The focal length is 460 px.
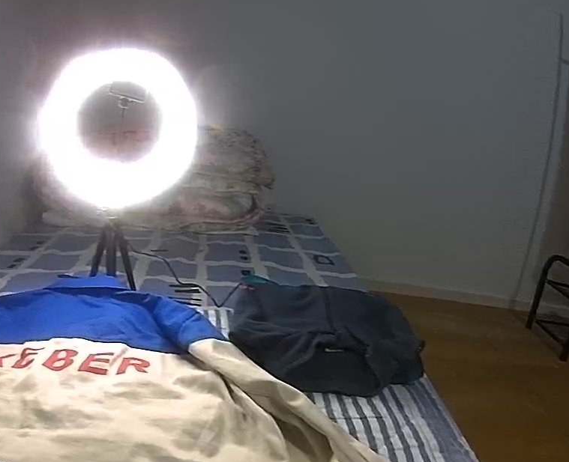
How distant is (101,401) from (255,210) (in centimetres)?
109.9

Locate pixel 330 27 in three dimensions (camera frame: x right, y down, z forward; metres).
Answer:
(0.215, -0.830, 1.720)

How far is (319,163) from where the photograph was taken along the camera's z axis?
73.13 inches

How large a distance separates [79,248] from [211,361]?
769 millimetres

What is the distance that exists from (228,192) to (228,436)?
109.2 centimetres

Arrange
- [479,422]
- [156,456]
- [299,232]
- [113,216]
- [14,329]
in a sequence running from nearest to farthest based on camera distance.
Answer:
[156,456] → [14,329] → [113,216] → [479,422] → [299,232]

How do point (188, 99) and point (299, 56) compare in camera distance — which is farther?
point (299, 56)

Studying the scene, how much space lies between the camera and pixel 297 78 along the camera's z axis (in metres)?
1.765

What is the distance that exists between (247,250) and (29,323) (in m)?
0.743

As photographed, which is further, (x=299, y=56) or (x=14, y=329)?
(x=299, y=56)

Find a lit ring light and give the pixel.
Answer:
[119,135]

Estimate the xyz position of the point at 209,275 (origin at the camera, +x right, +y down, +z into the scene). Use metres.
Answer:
(-0.181, 0.106, 1.088)

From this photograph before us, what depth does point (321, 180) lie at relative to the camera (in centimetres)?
187.1

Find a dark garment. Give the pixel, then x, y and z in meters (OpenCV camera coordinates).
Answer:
[325,344], at (0.061, 0.161, 0.641)

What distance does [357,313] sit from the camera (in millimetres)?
751

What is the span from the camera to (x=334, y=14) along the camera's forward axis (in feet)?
5.600

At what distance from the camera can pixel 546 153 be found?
185.7 cm

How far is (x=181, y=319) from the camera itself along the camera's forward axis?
0.684m

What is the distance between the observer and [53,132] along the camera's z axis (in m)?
0.759
